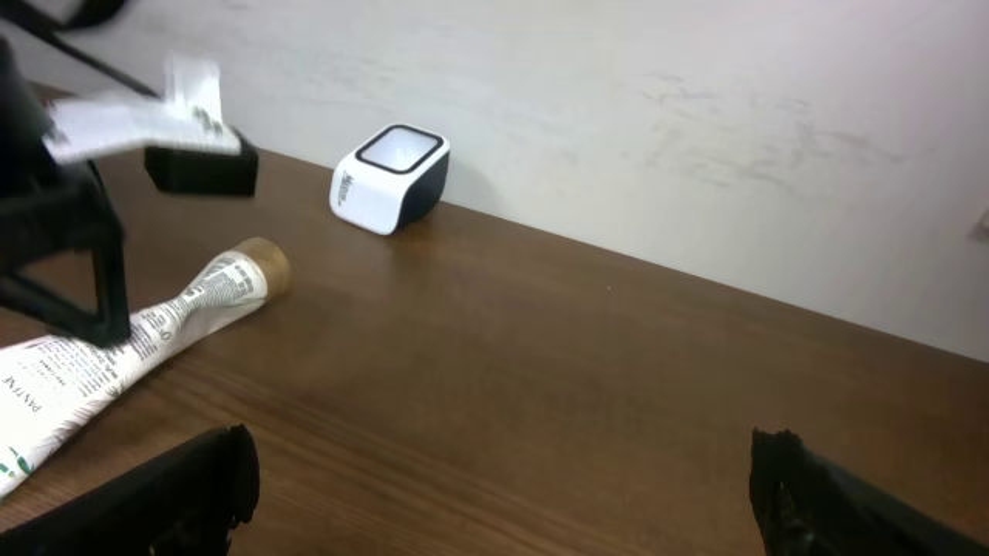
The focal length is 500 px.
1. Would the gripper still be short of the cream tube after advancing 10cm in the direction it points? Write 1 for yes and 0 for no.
1
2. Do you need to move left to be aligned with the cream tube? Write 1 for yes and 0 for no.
1
